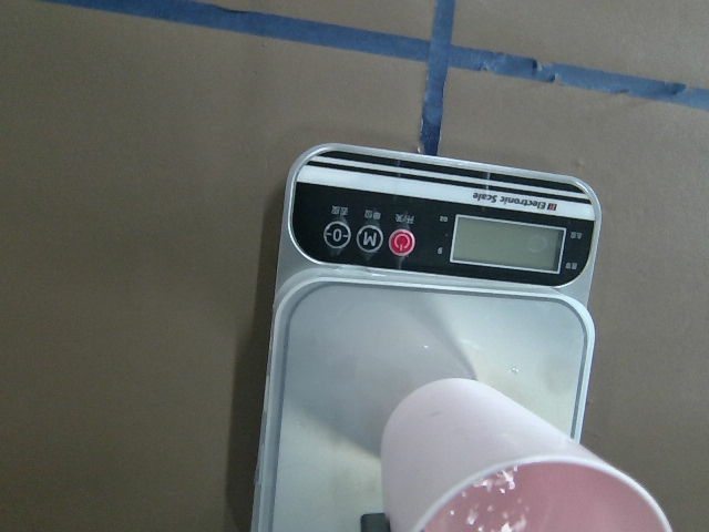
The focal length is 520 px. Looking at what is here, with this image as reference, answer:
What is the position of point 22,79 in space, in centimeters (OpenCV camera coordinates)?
(-14.0, -8.0, 21.5)

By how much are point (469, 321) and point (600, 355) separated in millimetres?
100

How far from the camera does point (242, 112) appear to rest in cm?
23.1

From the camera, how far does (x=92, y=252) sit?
228 millimetres

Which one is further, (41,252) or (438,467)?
(41,252)

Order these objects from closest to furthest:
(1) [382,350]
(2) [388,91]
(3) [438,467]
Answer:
(3) [438,467]
(1) [382,350]
(2) [388,91]

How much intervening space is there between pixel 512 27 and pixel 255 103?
128 millimetres

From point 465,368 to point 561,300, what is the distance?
0.052m

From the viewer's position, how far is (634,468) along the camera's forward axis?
11.40 inches

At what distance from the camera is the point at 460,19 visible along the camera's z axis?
243 mm

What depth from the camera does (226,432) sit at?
0.247 metres

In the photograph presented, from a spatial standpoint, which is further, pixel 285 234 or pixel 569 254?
pixel 569 254

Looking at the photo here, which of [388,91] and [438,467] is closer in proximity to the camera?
[438,467]

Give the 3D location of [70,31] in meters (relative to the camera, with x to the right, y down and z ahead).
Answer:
(-0.120, -0.100, 0.216)

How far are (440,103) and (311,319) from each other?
12.0 centimetres

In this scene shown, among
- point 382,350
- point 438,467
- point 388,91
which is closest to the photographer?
point 438,467

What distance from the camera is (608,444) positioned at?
0.934 ft

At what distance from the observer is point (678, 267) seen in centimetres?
27.8

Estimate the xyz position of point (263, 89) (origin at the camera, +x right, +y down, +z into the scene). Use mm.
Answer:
(-41, -81, 231)

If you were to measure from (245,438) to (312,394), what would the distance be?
5.5cm

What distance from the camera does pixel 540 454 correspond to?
162 mm

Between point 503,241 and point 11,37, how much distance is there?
0.229 m

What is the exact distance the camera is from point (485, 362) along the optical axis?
22.9cm
